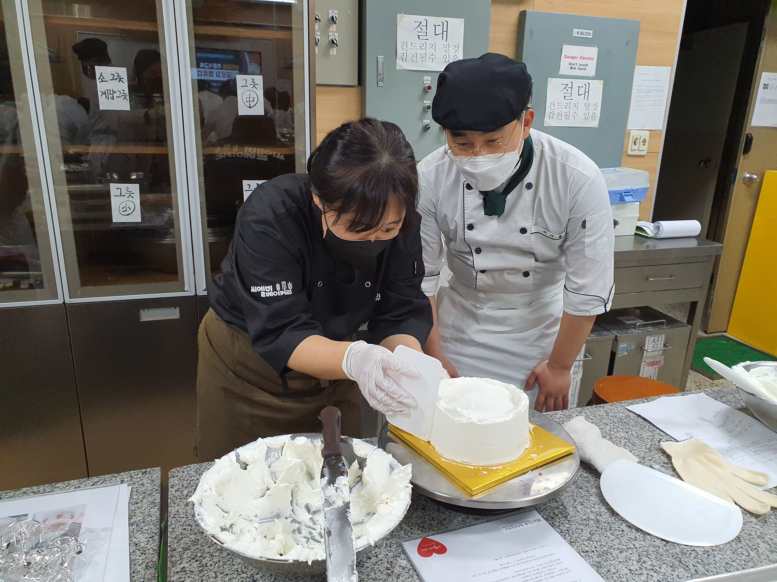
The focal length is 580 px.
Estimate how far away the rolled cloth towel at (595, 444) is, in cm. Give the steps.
Edges: (576, 417), (636, 462)
Actual span ≈ 12.7 cm
Span in the image = √((636 - 576)² + (462 - 417)²) = 75 px
Depth = focal length · actual span / span in the image = 580 · 12.7 / 75 = 98.2 cm
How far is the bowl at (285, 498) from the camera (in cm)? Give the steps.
Edges: (189, 498), (411, 498)
Actual span ≈ 28.5 cm
Span in the image = 411 - 189 = 222 px
Depth = focal length · actual span / span in the image = 580 · 28.5 / 222 = 74.5 cm
